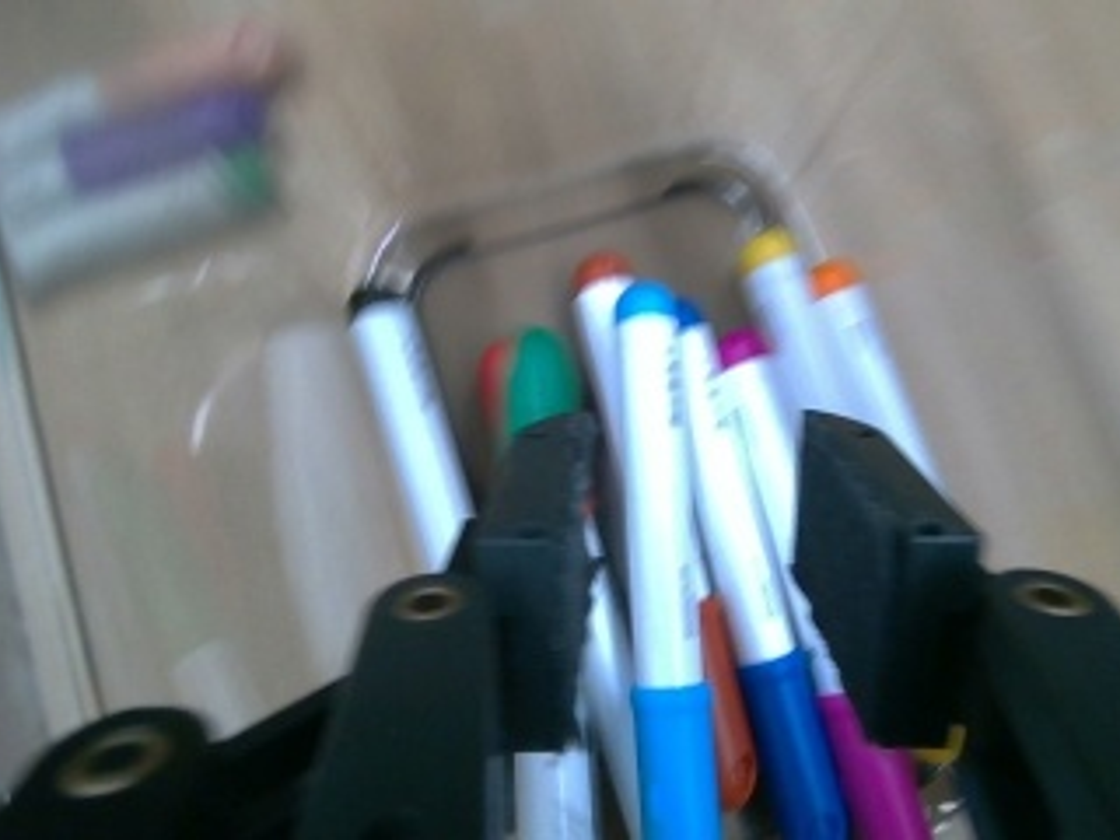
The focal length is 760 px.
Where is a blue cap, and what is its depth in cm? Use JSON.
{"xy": [796, 764], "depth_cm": 17.3}
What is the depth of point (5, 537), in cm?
18.3
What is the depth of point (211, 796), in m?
0.06
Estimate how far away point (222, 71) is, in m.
0.20
